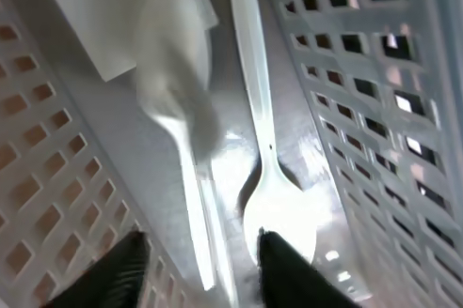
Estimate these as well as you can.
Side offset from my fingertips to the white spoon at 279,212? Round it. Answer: Just about 5 cm right.
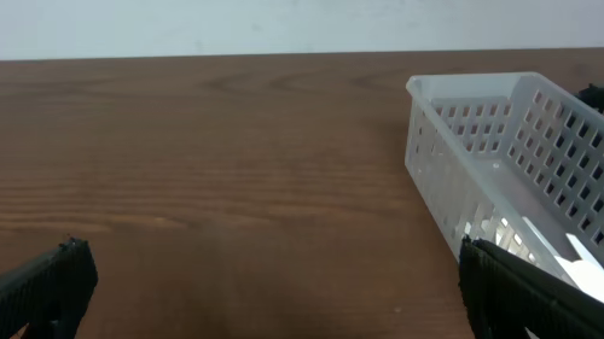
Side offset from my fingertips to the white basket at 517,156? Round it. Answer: Just about 23 cm right.
